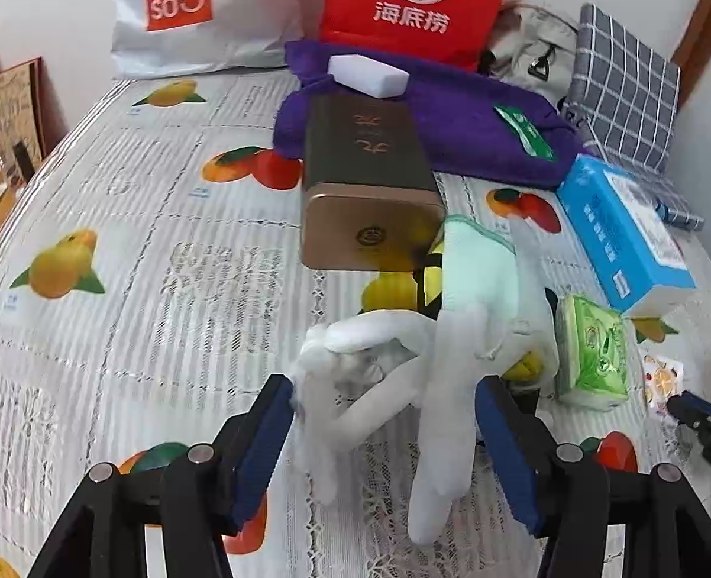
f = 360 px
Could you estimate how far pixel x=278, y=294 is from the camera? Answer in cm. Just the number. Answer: 21.7
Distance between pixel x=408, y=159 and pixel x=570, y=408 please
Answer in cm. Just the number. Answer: 19.4
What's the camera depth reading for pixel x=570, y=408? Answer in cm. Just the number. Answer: 20.1
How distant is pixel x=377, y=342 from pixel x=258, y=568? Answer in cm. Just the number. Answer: 12.6
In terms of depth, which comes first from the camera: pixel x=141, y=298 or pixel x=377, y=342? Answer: pixel x=377, y=342
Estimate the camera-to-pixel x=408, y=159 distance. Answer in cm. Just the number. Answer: 21.2
